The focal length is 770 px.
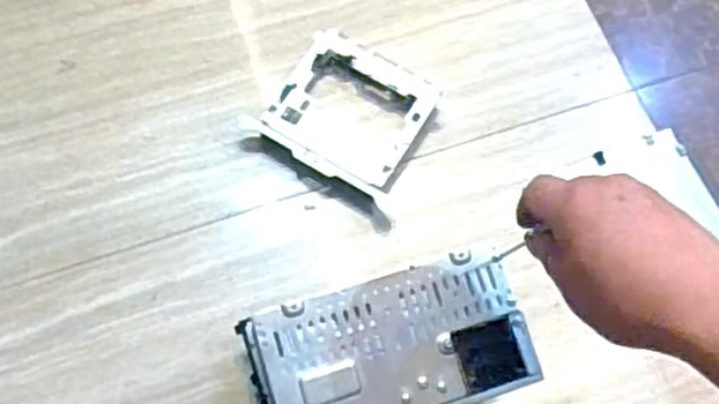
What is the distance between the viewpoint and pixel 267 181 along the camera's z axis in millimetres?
780

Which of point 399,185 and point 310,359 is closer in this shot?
point 310,359

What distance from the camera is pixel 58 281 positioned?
2.396 feet

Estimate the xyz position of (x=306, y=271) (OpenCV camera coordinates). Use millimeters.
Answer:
(-51, 68, 745)

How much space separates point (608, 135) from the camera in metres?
0.804

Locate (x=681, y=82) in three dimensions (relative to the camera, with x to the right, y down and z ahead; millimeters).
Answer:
(350, -130, 826)

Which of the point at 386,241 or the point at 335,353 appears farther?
the point at 386,241

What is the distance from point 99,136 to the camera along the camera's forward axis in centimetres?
79.9

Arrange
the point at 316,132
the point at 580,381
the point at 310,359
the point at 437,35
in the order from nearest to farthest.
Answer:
1. the point at 310,359
2. the point at 580,381
3. the point at 316,132
4. the point at 437,35

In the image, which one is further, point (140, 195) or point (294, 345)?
point (140, 195)

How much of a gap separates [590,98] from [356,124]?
25.5cm

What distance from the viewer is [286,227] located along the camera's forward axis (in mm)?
760

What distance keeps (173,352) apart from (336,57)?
344mm

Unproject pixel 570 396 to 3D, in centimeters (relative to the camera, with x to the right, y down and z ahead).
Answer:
(19.1, 17.7, 69.3)

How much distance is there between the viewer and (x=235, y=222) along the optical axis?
2.503 ft

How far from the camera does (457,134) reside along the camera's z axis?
79.4 centimetres

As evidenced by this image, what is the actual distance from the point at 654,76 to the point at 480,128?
20.6 cm

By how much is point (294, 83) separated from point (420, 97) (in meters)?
0.130

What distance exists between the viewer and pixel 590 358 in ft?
2.332

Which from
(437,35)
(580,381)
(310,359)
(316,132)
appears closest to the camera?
(310,359)

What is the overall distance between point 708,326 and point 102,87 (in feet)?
2.226

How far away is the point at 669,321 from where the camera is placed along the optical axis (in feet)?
1.109

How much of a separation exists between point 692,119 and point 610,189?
1.622 feet
